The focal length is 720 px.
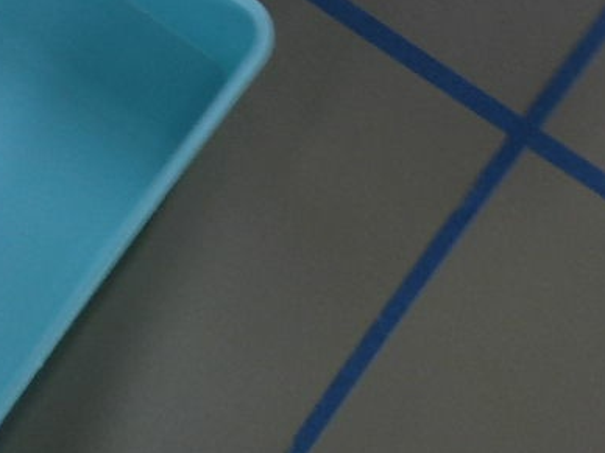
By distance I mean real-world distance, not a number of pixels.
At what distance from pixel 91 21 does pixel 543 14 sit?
0.208 m

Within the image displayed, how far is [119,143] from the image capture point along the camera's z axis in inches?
13.02

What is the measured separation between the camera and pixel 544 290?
35.8 centimetres

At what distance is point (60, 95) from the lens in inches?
12.83

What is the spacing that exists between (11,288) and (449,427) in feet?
0.730

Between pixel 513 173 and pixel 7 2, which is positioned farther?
pixel 513 173

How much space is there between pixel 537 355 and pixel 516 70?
0.136m

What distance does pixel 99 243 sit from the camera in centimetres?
33.3

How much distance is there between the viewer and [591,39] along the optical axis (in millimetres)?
350

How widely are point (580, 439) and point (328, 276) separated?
0.148 meters

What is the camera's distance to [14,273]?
32.9cm

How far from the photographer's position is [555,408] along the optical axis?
1.189 ft

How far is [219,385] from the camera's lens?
0.348m

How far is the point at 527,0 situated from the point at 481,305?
14.4cm

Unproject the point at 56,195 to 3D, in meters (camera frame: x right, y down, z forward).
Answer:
(-0.115, -0.015, 0.329)

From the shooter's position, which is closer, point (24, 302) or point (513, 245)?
point (24, 302)

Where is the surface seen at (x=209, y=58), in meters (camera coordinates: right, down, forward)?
(-0.043, -0.078, 0.331)

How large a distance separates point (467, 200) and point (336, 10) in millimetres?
108

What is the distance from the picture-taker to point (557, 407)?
0.363 meters

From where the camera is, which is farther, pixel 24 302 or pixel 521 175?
pixel 521 175

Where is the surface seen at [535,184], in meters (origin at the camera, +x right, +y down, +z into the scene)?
(0.109, -0.020, 0.353)
